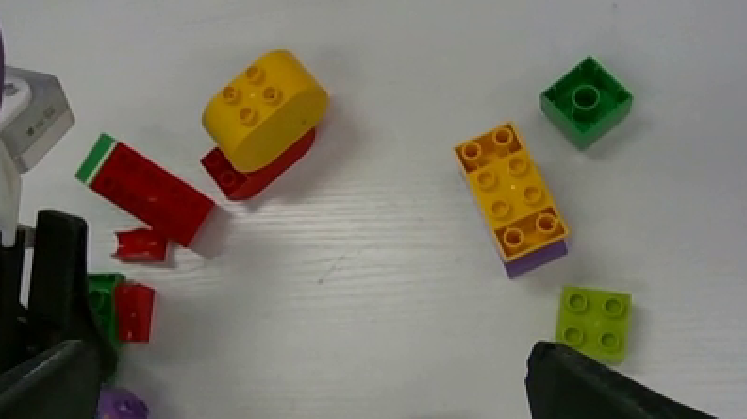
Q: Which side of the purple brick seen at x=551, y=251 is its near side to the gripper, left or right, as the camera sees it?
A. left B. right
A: A
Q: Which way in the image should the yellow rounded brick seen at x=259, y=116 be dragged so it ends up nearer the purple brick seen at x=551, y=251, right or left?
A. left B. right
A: B
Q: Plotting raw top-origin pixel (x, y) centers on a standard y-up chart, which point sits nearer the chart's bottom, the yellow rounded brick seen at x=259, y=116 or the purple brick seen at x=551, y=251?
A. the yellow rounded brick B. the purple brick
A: A
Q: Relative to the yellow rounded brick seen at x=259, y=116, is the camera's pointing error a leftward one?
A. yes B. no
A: B
